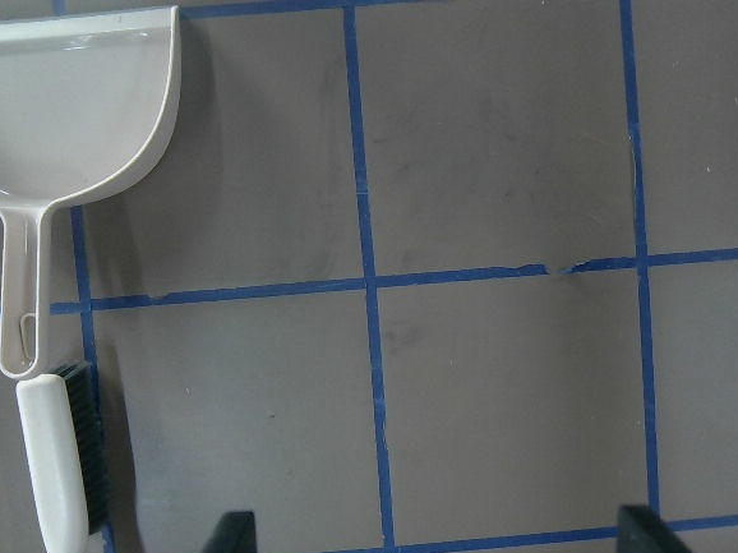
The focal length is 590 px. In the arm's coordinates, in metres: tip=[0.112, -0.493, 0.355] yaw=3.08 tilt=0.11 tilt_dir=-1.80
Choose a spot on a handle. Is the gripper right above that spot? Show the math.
Handle: at (27, 229)
Going straight down, the gripper lands at: (398, 377)
Error right in the image: about -0.283 m
Error up in the image: about 0.126 m
Image right, in the arm's axes = (cos(yaw), sin(yaw)) = (cos(3.08), sin(3.08)) = (-0.998, 0.062)
Image up, in the arm's axes = (-sin(yaw), cos(yaw)) = (-0.062, -0.998)
Move = error right * image right + error up * image up = -0.283 * (-0.998, 0.062) + 0.126 * (-0.062, -0.998) = (0.275, -0.143) m
New position = tip + move = (0.112, -0.493) + (0.275, -0.143) = (0.387, -0.636) m
Distance to move = sqrt(0.275^2 + (-0.143)^2) = 0.310 m
Lined up (within 0.02 m)? 0.310 >= 0.02, so no
